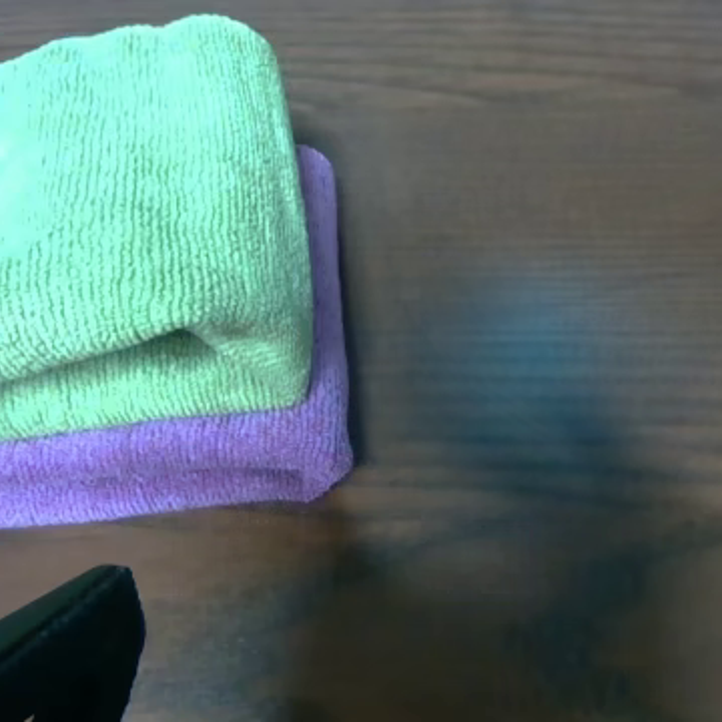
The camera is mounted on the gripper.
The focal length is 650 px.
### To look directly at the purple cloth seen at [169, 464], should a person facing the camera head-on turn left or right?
right

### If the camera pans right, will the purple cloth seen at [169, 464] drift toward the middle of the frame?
no

